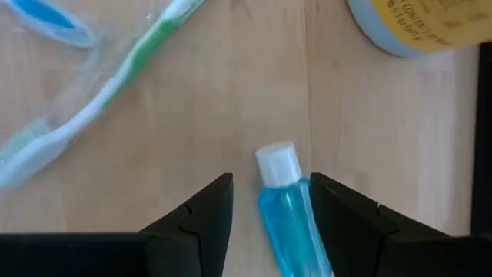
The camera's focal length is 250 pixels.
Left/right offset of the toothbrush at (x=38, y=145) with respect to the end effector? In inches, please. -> 4.2 inches left.
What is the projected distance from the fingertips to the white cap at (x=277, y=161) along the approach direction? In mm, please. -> 31 millimeters.
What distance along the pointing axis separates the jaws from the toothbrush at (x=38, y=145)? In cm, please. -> 0.8 centimeters.
